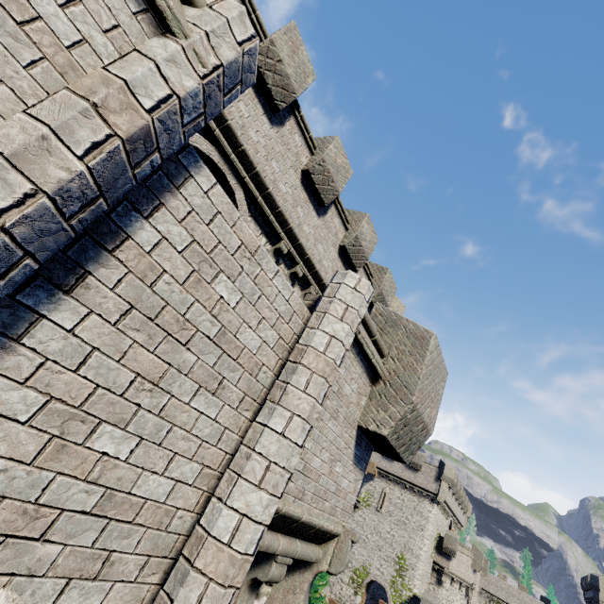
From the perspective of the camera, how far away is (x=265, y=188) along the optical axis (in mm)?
8047

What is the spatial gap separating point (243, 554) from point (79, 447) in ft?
5.48

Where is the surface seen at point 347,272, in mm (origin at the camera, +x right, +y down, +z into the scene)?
(610, -396, 4027)

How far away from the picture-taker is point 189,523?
2.81 m

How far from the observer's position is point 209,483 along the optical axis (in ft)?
9.70

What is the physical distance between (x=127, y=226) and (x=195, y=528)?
2649 mm

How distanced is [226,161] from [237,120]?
991 millimetres

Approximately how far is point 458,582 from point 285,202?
45258mm

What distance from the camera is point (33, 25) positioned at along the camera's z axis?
142cm

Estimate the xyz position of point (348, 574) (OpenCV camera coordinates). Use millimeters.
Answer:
(5134, 29921, 33188)

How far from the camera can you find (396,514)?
34.8m

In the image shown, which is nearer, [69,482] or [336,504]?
[69,482]

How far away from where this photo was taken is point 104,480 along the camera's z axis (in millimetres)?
2223

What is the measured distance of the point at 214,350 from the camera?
2.88 m

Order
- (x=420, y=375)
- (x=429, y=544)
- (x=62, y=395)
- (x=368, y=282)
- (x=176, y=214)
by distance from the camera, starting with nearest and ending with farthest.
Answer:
1. (x=62, y=395)
2. (x=176, y=214)
3. (x=368, y=282)
4. (x=420, y=375)
5. (x=429, y=544)

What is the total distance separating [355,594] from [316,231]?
40.3 m

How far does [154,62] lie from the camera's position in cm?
174

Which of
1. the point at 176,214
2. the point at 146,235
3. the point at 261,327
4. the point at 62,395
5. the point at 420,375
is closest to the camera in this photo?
the point at 62,395

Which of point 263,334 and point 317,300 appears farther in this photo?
point 317,300

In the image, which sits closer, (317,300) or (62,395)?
(62,395)

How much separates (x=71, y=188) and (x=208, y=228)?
1233mm

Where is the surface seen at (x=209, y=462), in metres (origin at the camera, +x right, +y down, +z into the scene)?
(-0.90, 1.57, 2.94)

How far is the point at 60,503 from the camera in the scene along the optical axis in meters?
2.03
